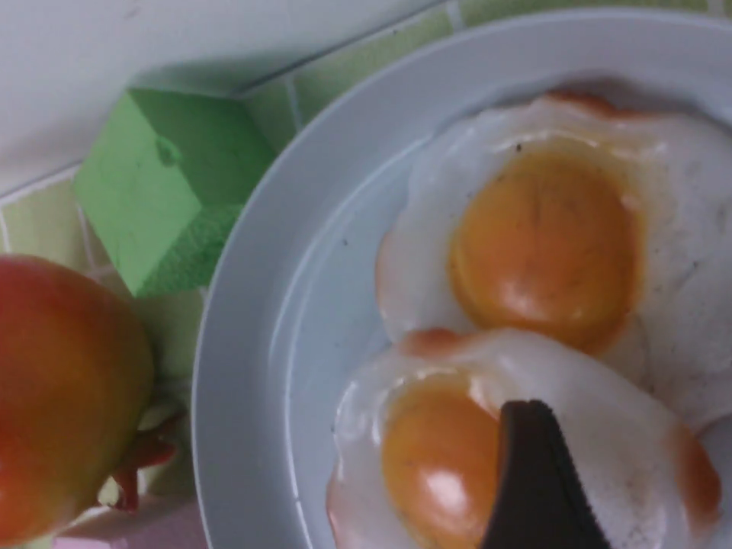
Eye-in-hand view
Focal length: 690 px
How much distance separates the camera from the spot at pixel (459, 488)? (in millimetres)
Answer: 125 mm
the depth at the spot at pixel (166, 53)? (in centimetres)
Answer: 15.7 cm
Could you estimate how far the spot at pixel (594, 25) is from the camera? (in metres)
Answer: 0.120 m
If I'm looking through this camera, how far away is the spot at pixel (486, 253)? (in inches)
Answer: 5.3 in
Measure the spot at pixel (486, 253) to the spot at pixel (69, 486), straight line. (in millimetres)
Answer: 121 mm
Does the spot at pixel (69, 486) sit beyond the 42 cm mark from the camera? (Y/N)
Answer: N
